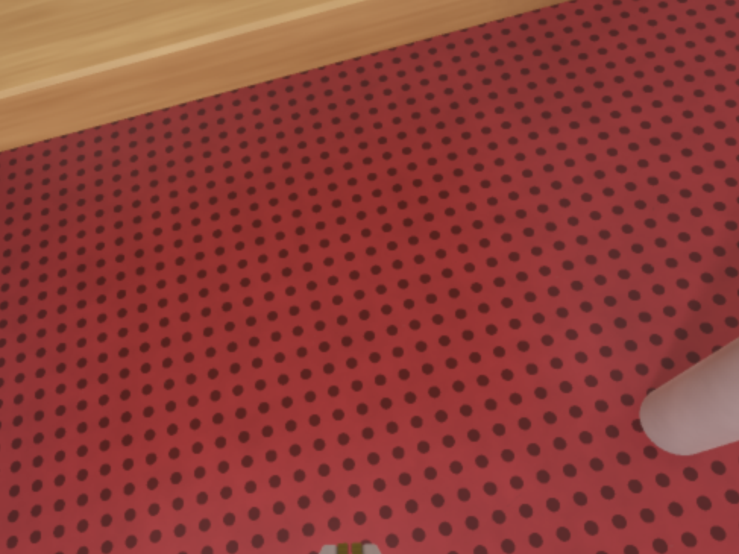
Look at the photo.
Let me know the depth of the spot at [624, 368]. 78.3 centimetres.
Say how far the spot at [501, 518] is from the spot at [628, 442]. 19.8 centimetres.
How far is the spot at [163, 355] from the spot at [439, 553]? 49.8 centimetres.
